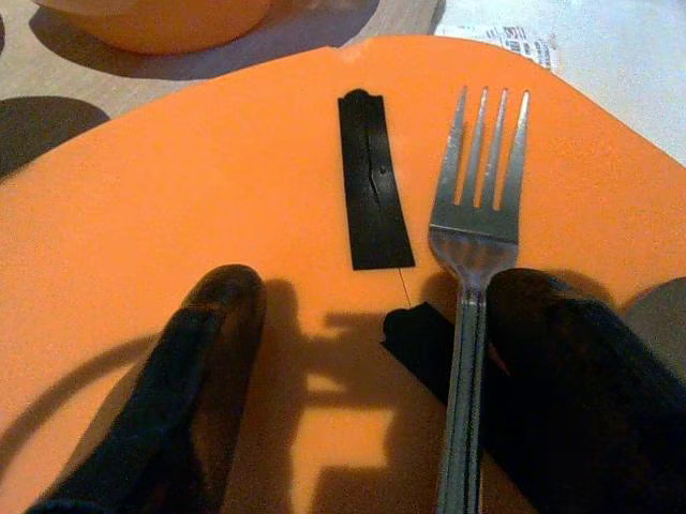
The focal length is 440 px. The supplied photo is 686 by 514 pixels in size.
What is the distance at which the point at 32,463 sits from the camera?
0.305 feet

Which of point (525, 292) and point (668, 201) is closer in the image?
point (525, 292)

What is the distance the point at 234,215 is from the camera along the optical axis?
12.5cm

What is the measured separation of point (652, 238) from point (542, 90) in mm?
58

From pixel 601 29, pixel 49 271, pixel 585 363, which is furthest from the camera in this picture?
pixel 601 29

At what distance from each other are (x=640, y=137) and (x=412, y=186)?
7.0cm

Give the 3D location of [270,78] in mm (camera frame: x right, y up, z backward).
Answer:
(-25, 59, -148)

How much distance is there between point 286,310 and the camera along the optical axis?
11.1cm

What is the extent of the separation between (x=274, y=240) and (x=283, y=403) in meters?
0.044

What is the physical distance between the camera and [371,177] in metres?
0.129

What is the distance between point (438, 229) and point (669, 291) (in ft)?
0.180

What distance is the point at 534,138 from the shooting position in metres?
0.132

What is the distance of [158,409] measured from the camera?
0.190ft

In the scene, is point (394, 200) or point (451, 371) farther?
point (394, 200)

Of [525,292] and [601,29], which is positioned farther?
[601,29]

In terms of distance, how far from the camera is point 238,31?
0.198 meters

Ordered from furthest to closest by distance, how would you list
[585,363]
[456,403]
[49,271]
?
[49,271], [456,403], [585,363]

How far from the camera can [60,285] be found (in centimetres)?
11.4

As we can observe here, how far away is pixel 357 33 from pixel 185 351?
17.9 cm

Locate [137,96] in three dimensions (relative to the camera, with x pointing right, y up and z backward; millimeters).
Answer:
(-86, 65, -181)

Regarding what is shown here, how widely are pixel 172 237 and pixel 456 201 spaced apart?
8.0 centimetres

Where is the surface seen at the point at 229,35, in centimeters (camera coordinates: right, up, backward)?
(-5.1, 9.8, -19.6)

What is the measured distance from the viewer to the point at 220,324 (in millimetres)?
74
